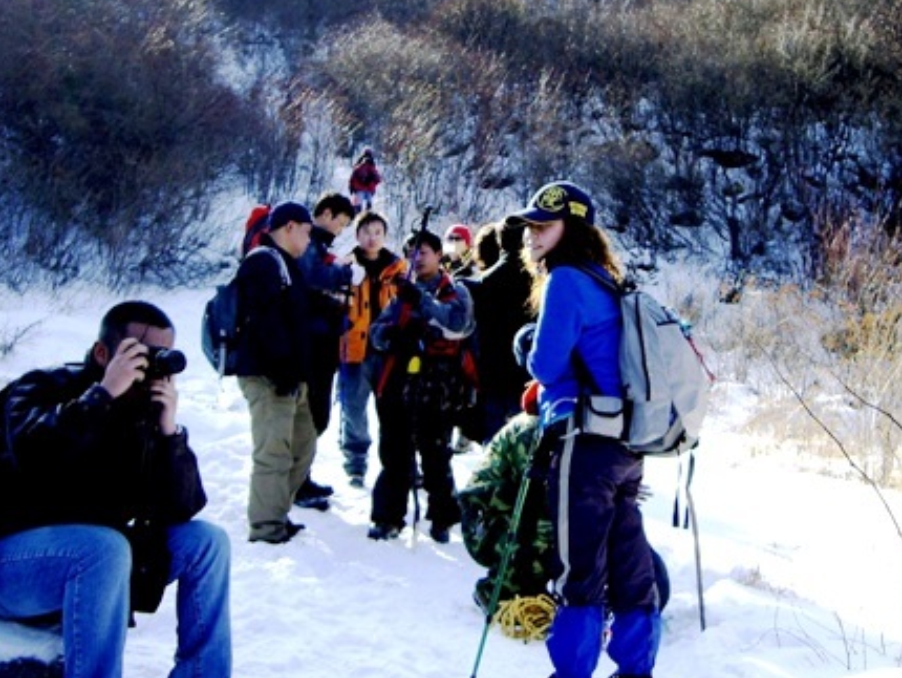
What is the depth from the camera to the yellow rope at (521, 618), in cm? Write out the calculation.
Opposite edges: (494, 616), (554, 616)
Physical span across the line of sight ≈ 26.7 cm
Span in the image = 554 − 494 = 60 px
Focal length ≈ 1000 px
Depth = focal length × physical span ÷ span in the image = 1000 × 26.7 ÷ 60 = 445.0 cm
